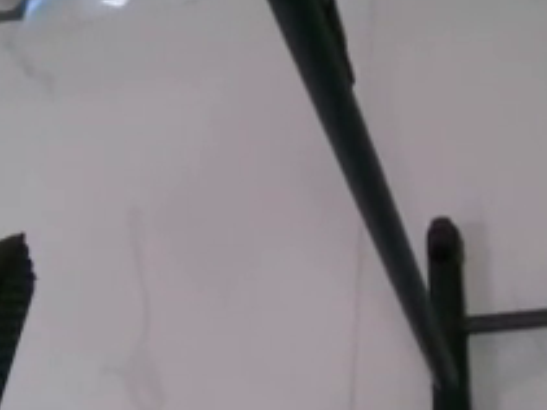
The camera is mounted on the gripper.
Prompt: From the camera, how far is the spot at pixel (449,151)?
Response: Somewhere near 1028 millimeters.

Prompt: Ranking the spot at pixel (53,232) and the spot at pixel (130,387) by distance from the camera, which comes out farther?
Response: The spot at pixel (53,232) is farther.

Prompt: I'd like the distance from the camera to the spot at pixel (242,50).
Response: 1246 millimeters.

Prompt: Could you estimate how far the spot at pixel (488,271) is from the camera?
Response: Depth: 920 millimeters.

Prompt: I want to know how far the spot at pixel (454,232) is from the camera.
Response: I'd estimate 930 millimeters.

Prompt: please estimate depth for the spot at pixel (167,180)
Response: I'd estimate 1145 millimeters.

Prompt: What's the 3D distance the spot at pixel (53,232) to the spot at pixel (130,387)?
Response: The distance is about 281 millimeters.

